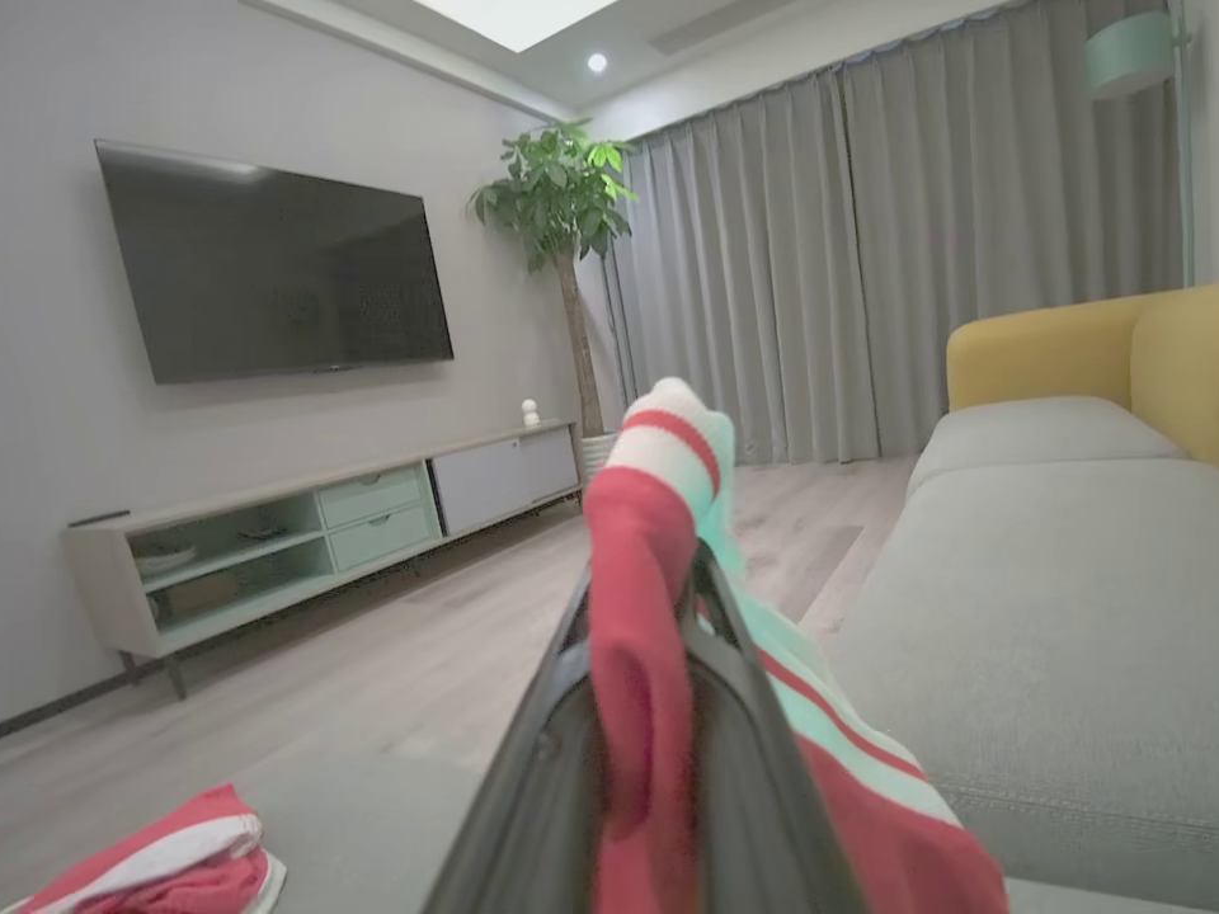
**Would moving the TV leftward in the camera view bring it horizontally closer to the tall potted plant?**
no

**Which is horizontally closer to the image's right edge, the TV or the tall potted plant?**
the tall potted plant

